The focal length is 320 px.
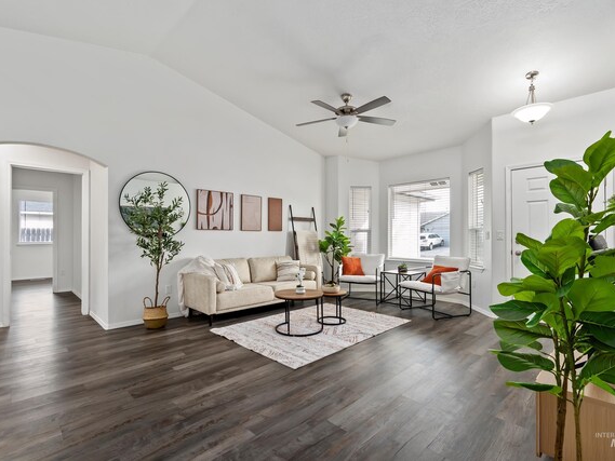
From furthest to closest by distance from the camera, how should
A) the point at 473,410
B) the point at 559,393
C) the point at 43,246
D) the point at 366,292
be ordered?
the point at 43,246
the point at 366,292
the point at 473,410
the point at 559,393

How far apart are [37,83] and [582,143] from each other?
671cm

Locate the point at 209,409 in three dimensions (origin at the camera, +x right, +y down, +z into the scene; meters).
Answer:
(-0.71, 1.30, 2.29)

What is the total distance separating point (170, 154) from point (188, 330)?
2596 millimetres

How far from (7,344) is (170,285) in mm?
1846

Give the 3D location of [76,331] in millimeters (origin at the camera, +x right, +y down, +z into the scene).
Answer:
(-3010, 1323, 4112)

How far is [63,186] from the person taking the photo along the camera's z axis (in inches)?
276

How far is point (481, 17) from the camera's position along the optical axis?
287 centimetres

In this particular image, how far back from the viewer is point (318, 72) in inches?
163

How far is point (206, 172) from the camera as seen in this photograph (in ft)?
17.1

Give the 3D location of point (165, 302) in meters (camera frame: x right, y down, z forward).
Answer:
(-2.06, 1.06, 4.61)

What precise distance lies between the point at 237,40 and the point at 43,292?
6.86 metres

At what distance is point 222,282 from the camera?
14.9 ft

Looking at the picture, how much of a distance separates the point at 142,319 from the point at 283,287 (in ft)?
6.93

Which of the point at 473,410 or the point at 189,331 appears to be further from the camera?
the point at 189,331

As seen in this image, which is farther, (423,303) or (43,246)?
(43,246)

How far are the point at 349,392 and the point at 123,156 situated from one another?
4111 mm

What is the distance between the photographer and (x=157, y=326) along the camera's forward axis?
419 cm

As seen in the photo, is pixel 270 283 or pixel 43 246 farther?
pixel 43 246

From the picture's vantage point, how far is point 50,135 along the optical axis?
12.4 ft

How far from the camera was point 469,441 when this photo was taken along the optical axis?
76.3 inches

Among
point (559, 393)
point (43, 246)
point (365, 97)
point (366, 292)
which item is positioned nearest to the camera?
point (559, 393)

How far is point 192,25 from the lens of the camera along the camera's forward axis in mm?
3795
